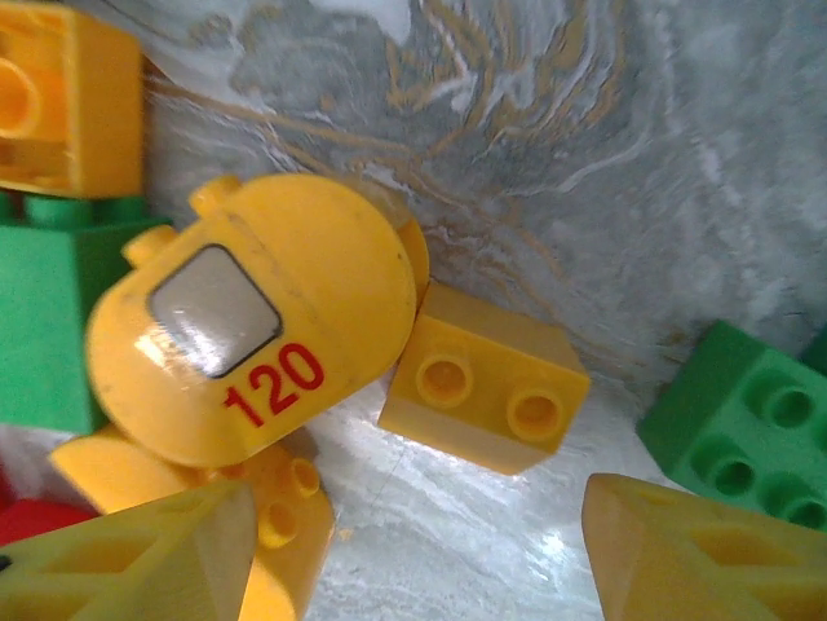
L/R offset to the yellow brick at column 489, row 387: right 1.1 centimetres
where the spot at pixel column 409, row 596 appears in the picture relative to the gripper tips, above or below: below
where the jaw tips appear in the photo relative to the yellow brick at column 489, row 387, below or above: below
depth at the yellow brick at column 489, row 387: 8.5 centimetres
